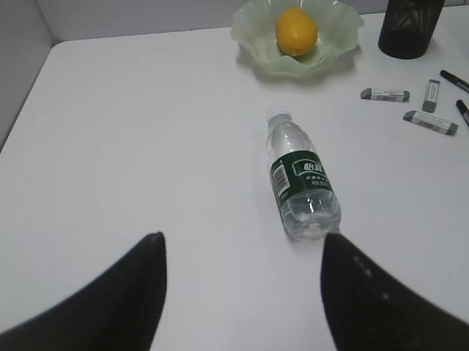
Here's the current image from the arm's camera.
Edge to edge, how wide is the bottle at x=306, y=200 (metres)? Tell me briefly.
The estimated width of the bottle at x=306, y=200 is 0.058 metres.
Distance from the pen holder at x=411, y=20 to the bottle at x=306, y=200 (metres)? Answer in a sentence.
In the real scene, the bottle at x=306, y=200 and the pen holder at x=411, y=20 are separated by 0.374 metres, point to point.
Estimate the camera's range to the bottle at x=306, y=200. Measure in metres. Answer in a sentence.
The range from the camera to the bottle at x=306, y=200 is 0.362 metres.
